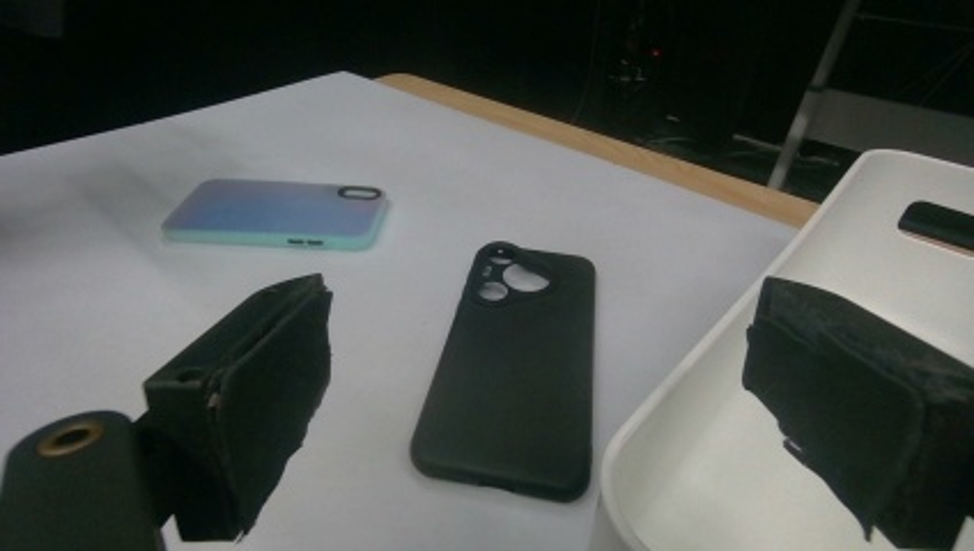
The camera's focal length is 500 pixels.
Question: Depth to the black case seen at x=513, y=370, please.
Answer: 0.247 meters

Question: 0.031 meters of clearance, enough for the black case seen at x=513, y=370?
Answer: No

